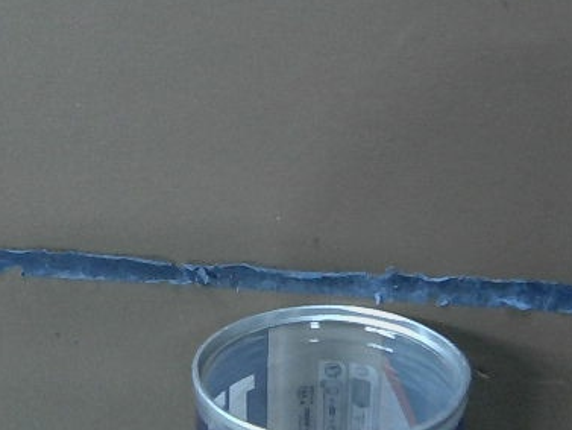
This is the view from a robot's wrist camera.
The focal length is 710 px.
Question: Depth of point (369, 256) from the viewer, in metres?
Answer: around 0.224 metres

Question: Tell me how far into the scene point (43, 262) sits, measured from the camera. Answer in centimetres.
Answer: around 24.3 centimetres

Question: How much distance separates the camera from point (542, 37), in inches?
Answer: around 7.8 inches

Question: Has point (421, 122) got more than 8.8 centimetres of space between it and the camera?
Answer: yes

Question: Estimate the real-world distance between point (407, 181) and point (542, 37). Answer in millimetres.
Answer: around 56 millimetres

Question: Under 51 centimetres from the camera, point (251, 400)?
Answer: yes

